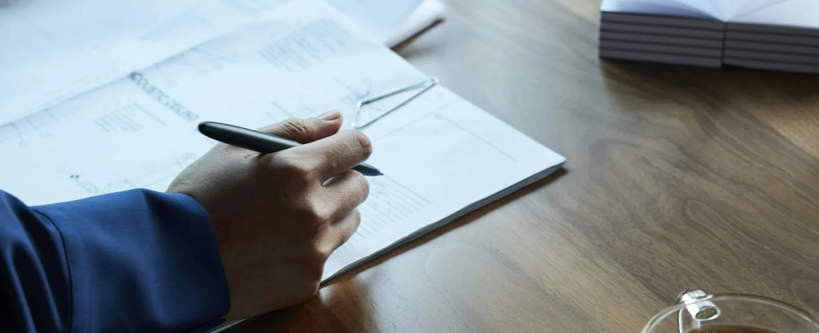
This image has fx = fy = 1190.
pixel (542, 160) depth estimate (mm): 935
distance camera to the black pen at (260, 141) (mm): 836
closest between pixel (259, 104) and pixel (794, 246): pixel (794, 246)
